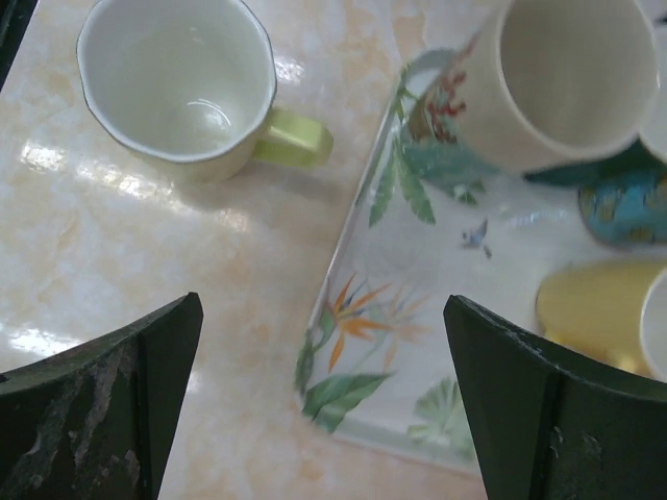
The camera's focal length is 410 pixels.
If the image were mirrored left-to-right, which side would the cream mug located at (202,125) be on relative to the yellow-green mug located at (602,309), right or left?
right
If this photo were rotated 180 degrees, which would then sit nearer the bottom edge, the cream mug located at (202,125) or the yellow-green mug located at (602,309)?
the cream mug
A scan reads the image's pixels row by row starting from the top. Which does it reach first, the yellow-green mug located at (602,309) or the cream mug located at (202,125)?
the cream mug
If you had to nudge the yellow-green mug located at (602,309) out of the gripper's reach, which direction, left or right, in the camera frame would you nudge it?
right
